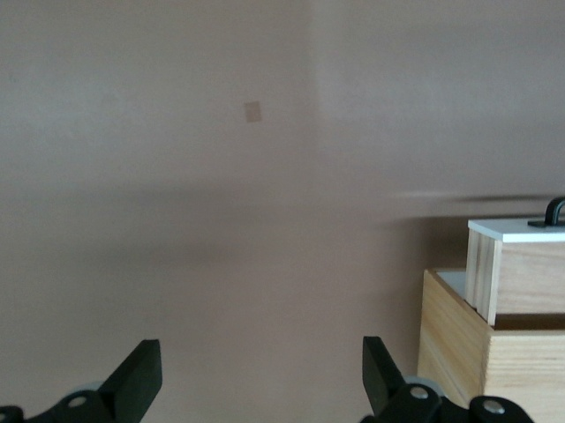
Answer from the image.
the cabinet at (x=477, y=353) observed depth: 15.7 in
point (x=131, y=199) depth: 22.1 in
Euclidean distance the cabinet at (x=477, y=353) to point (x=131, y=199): 21.3 in
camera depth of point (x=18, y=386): 25.7 in
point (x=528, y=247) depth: 16.6 in
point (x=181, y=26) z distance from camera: 19.7 in
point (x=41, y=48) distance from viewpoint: 20.3 in
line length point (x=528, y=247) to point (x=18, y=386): 35.2 in
